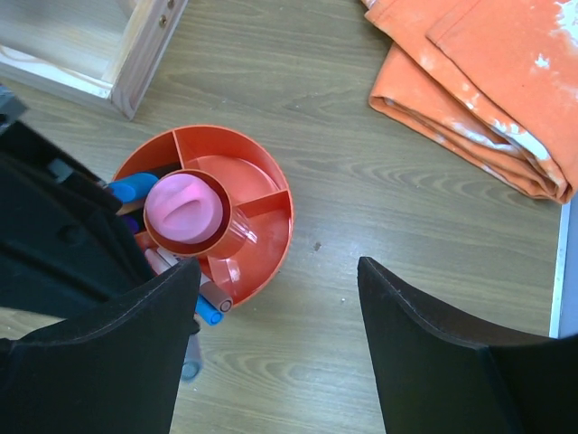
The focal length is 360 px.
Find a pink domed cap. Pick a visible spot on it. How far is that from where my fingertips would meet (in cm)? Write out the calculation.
Where the fingertips would meet: at (276, 266), depth: about 14.9 cm
Pink domed cap: at (183, 208), depth: about 21.0 cm
Ahead = object depth - fingertip depth = 21.0 - 14.9 = 6.1 cm
Right of the fingertips: about -5.8 cm
Down from the fingertips: about -2.6 cm
Total distance = sqrt(ahead^2 + right^2 + down^2) = sqrt(6.1^2 + (-5.8)^2 + (-2.6)^2) = 8.8 cm
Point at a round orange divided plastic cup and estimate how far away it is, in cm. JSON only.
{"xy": [244, 255], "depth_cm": 33.4}
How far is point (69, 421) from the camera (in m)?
0.07
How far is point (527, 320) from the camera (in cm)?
35.5
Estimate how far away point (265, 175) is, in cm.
34.3
